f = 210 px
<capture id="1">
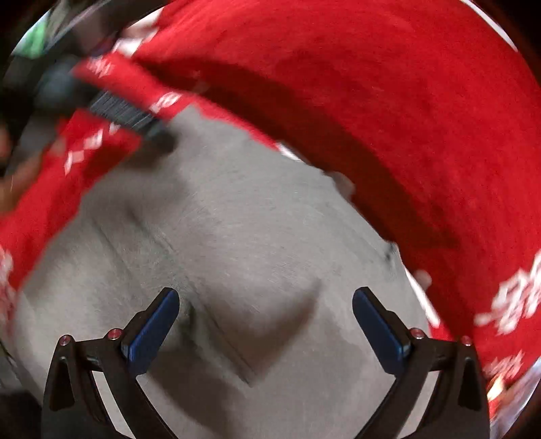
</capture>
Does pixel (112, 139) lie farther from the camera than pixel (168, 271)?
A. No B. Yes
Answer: B. Yes
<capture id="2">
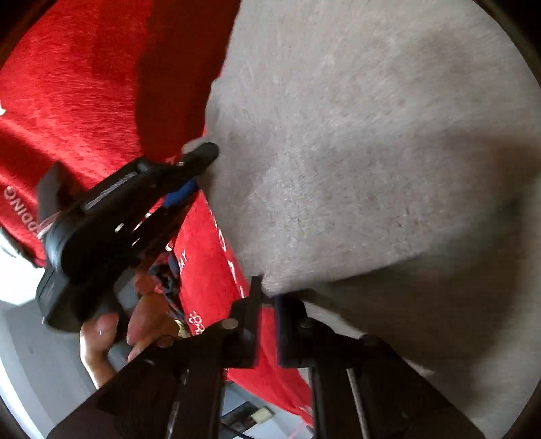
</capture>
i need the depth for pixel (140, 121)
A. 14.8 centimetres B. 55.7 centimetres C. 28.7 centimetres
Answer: A. 14.8 centimetres
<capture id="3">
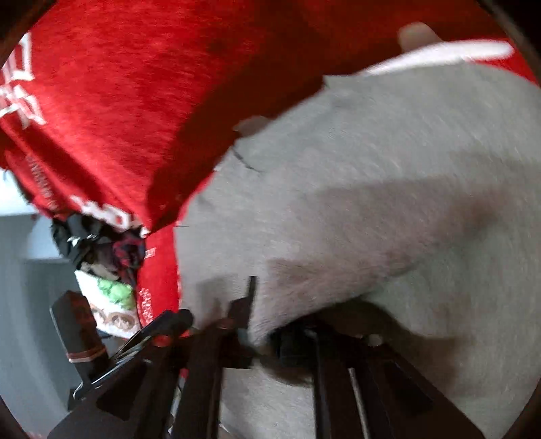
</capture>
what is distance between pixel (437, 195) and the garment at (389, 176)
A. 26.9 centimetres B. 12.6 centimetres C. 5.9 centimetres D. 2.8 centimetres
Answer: D. 2.8 centimetres
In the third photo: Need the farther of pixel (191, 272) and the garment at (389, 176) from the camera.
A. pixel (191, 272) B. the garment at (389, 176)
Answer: A. pixel (191, 272)
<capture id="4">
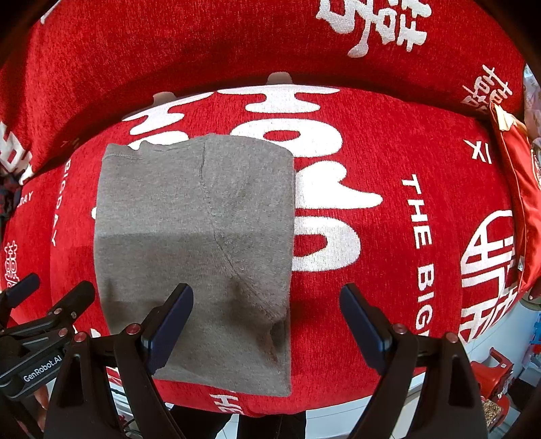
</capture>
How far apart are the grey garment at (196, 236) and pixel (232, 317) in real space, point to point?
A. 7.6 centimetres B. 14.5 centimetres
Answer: A. 7.6 centimetres
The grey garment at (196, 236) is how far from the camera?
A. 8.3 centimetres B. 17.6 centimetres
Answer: B. 17.6 centimetres
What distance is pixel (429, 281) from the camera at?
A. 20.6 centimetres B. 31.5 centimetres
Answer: A. 20.6 centimetres
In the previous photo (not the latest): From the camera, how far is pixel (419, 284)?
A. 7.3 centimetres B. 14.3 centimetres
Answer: A. 7.3 centimetres
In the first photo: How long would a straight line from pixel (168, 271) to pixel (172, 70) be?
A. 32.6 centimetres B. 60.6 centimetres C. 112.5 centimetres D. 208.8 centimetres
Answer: A. 32.6 centimetres
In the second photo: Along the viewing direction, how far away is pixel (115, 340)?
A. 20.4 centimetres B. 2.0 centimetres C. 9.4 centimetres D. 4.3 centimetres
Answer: C. 9.4 centimetres
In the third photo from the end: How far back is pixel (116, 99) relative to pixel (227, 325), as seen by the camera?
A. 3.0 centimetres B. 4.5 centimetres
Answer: A. 3.0 centimetres
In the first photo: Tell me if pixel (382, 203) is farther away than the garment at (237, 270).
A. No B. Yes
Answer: B. Yes
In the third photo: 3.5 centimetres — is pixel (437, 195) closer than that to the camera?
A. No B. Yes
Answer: A. No
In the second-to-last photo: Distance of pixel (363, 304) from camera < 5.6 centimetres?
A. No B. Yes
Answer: A. No
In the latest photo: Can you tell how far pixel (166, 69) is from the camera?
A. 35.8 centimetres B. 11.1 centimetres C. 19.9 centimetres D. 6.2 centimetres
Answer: C. 19.9 centimetres
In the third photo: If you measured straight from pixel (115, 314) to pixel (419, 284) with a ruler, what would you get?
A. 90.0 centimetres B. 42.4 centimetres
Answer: A. 90.0 centimetres
